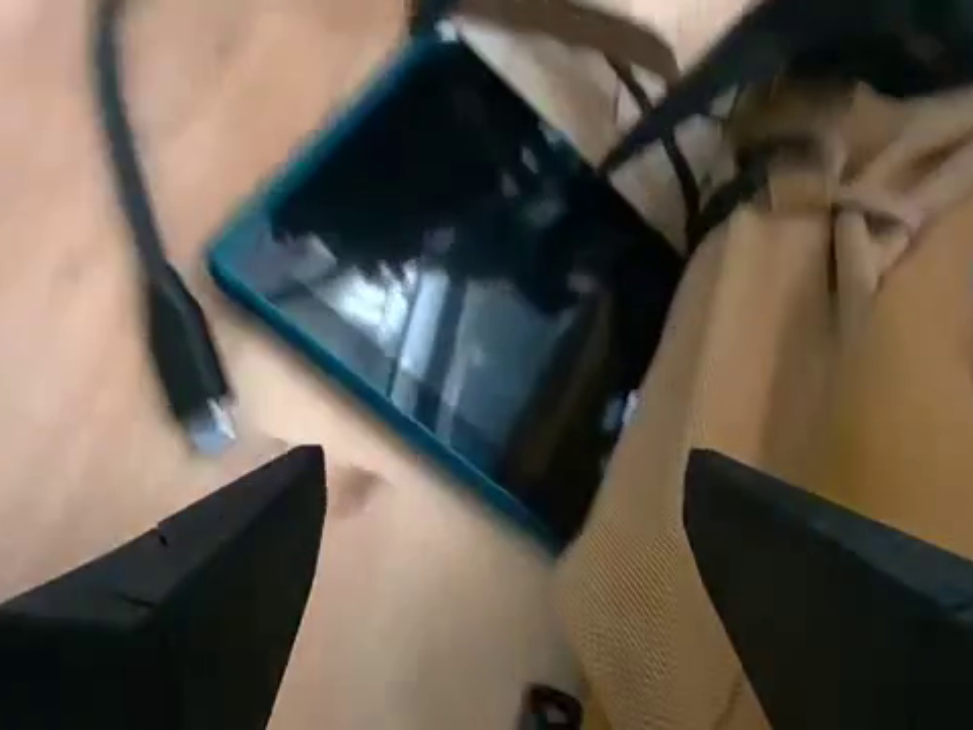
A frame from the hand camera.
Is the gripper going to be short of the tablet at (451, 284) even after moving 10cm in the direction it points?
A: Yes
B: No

B

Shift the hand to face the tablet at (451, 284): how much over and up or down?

left 1.0cm; up 1.4cm

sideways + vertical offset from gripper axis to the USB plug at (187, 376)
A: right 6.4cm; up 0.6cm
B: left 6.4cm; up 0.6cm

B

